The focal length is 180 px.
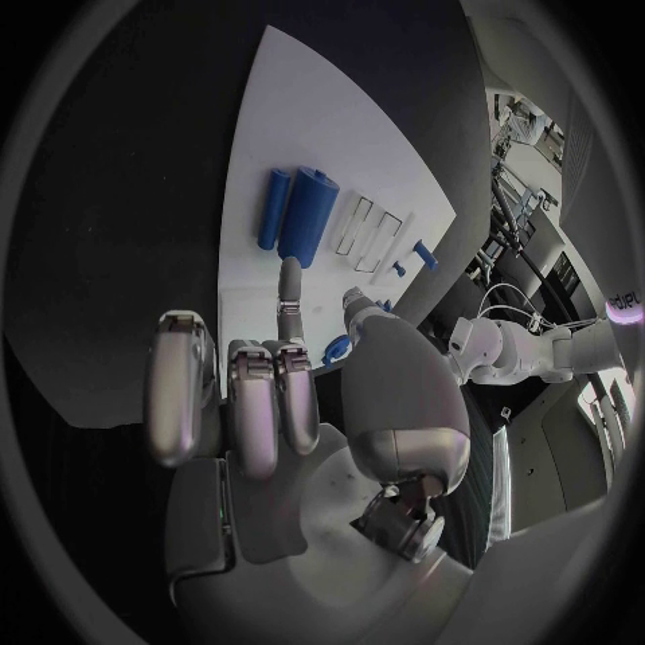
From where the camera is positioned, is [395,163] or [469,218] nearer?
[395,163]

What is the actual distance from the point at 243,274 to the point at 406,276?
298mm

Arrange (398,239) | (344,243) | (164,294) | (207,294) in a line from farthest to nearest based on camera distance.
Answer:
(398,239) → (344,243) → (207,294) → (164,294)

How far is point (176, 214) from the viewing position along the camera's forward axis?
0.10 meters

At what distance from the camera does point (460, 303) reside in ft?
3.77

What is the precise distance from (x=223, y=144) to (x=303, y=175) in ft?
0.19

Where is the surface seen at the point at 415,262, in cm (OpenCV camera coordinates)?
(18.7, -9.0, 30.9)

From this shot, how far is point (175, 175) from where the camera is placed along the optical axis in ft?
0.27

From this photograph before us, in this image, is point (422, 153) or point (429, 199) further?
point (429, 199)

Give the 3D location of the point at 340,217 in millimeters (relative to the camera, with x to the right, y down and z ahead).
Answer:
(23, -84, 169)

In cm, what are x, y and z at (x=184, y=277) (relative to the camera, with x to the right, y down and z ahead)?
(-11.5, -3.1, 12.9)

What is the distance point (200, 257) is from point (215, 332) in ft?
0.26

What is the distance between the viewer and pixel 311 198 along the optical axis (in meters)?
0.11

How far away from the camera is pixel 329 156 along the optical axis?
122 millimetres

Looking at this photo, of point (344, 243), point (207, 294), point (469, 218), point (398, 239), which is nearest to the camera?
point (207, 294)

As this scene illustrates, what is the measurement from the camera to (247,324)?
19.8 cm

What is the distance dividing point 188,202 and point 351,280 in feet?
0.68

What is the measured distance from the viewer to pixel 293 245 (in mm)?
133

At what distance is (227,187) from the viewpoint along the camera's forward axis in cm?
10.2

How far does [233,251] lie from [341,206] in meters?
0.11

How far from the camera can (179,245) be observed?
111mm

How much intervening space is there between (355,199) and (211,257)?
13.9cm
